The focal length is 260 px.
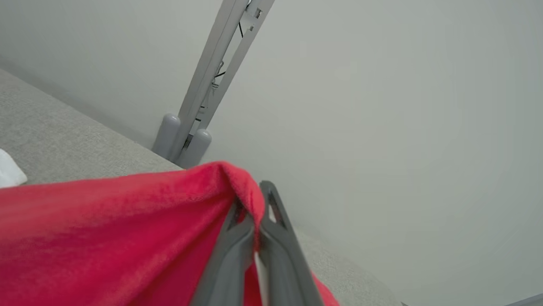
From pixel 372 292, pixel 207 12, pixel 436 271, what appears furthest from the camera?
pixel 436 271

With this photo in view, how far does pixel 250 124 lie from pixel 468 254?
0.605 meters

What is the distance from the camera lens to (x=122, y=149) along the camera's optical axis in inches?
10.72

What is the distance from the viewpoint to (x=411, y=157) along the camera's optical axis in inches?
20.59

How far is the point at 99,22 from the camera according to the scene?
1.463ft

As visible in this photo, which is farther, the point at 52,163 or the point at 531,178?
the point at 531,178

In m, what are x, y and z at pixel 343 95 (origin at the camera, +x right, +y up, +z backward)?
(0.127, 0.103, -0.474)

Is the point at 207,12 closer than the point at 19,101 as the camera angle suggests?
No

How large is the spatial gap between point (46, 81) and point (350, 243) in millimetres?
826

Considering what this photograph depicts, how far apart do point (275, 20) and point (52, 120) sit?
341mm

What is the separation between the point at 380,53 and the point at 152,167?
383 mm

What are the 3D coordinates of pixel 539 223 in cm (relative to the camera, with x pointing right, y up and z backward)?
(55.4, -14.6, -55.9)

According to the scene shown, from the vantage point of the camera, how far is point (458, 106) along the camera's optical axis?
17.88 inches

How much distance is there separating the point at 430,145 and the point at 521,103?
0.478 ft

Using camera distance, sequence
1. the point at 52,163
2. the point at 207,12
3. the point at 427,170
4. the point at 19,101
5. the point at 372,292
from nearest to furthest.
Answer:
1. the point at 52,163
2. the point at 19,101
3. the point at 372,292
4. the point at 207,12
5. the point at 427,170

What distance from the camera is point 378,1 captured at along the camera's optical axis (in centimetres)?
38.6

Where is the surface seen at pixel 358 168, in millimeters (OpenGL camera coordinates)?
(178, -31, -557)

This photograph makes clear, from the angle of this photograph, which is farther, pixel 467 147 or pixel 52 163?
pixel 467 147

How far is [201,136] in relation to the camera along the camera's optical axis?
1.877 feet

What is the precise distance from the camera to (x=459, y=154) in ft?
1.649

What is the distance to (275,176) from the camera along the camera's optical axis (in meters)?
0.609

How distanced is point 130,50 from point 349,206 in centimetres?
57.2

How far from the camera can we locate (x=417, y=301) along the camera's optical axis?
79.9 cm
